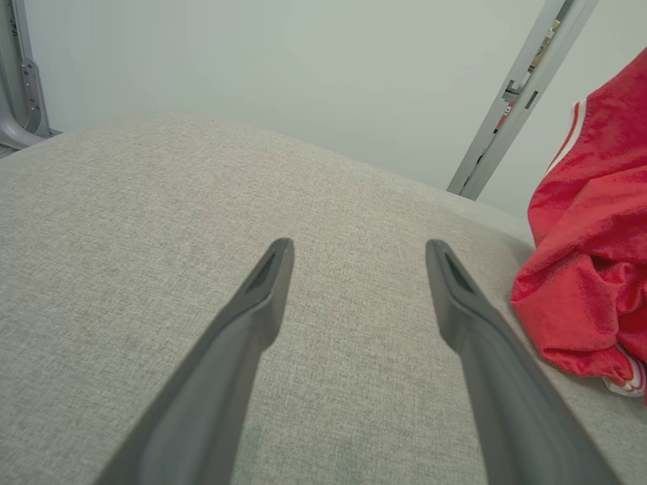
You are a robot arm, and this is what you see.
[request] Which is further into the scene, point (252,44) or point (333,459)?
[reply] Point (252,44)
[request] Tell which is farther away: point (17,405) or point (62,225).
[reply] Point (62,225)
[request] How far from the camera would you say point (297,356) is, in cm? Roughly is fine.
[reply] Roughly 19 cm
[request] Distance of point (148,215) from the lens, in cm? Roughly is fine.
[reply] Roughly 25 cm
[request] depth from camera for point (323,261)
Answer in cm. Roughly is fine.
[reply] Roughly 25 cm
